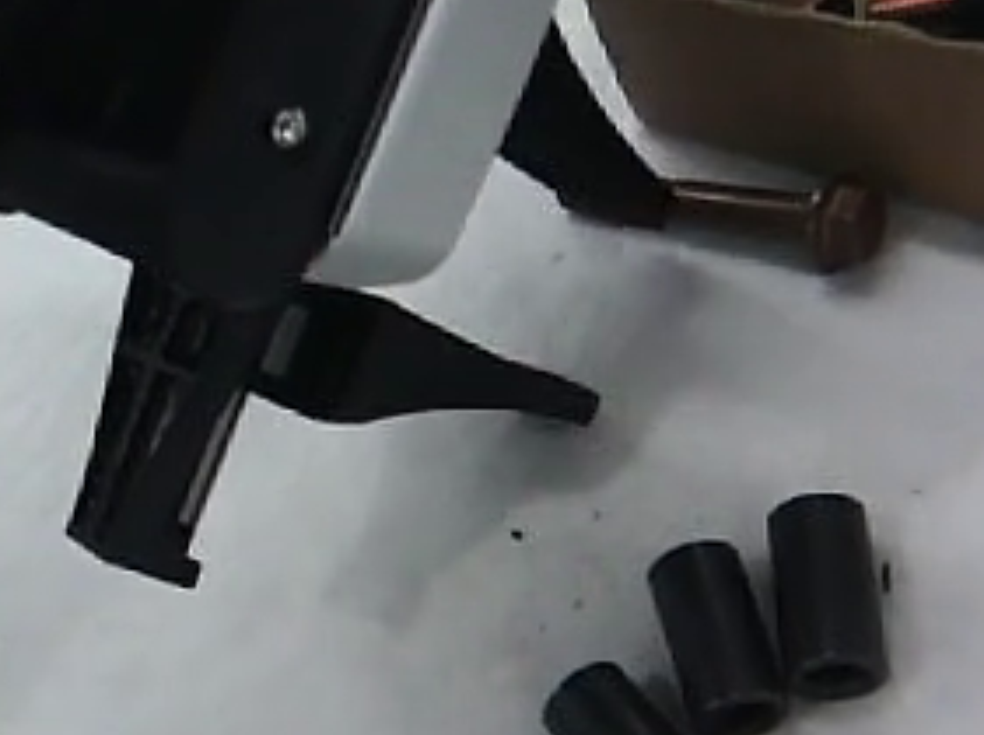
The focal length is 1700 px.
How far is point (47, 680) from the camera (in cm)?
37.7
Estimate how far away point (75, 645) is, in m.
0.38
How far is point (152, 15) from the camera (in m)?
0.24
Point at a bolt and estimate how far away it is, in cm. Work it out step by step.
Position in the image: (838, 222)
Opposite edges: (705, 225), (884, 225)
Size in pixels = 884 - 705 = 179 px
Real size ~ 3.7 cm
Depth = focal length * real size / size in pixels = 1700 * 3.7 / 179 = 35.1 cm
